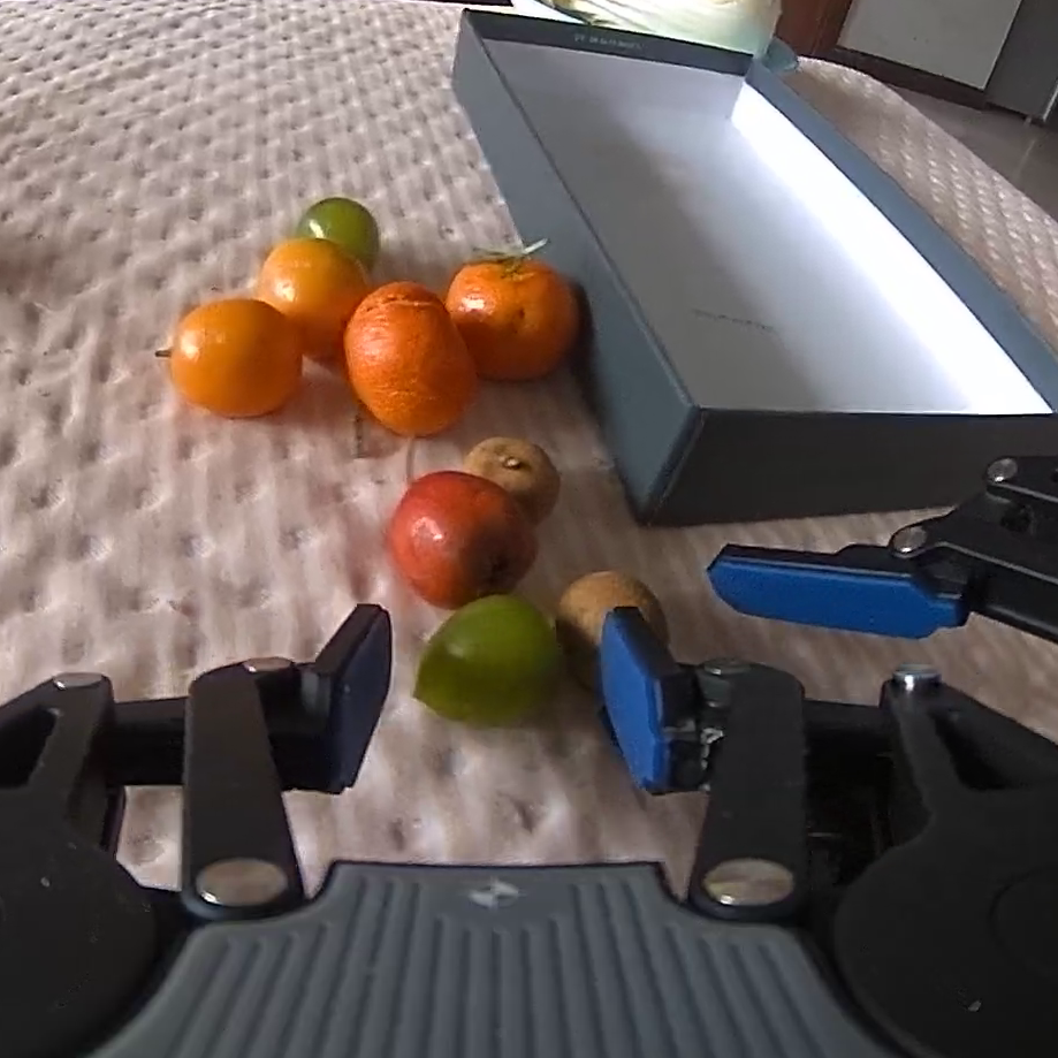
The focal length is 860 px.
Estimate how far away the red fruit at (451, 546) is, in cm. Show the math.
True size ≈ 2.8 cm
Edges: (411, 587), (506, 492)
Size in the image = √((506 - 411)² + (587 - 492)²) = 134 px
Distance from the camera = focal length × true size / size in the image = 860 × 2.8 / 134 = 18.0 cm
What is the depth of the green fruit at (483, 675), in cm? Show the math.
True size ≈ 2.7 cm
Edges: (451, 718), (534, 608)
Size in the image = √((534 - 451)² + (718 - 608)²) = 138 px
Distance from the camera = focal length × true size / size in the image = 860 × 2.7 / 138 = 16.8 cm
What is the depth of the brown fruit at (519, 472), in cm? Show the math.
True size ≈ 2.3 cm
Edges: (481, 442), (556, 500)
Size in the image = √((556 - 481)² + (500 - 442)²) = 95 px
Distance from the camera = focal length × true size / size in the image = 860 × 2.3 / 95 = 20.8 cm
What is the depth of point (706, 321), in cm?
29.5
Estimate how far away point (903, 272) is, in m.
0.36
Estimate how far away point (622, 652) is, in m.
0.13
